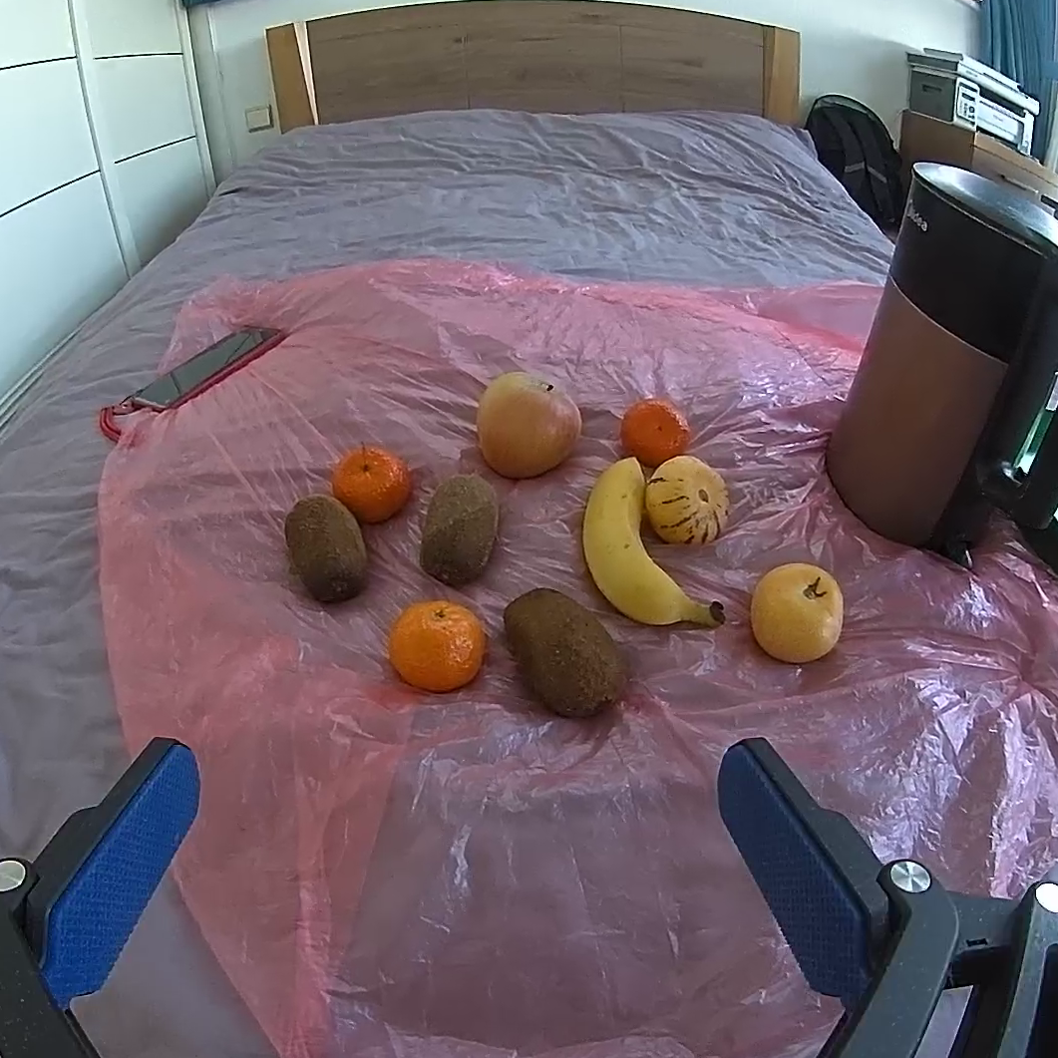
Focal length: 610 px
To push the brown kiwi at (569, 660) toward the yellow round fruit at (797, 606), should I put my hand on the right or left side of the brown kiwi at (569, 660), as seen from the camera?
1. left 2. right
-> 1
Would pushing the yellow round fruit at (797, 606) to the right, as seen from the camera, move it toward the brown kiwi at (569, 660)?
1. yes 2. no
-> 2
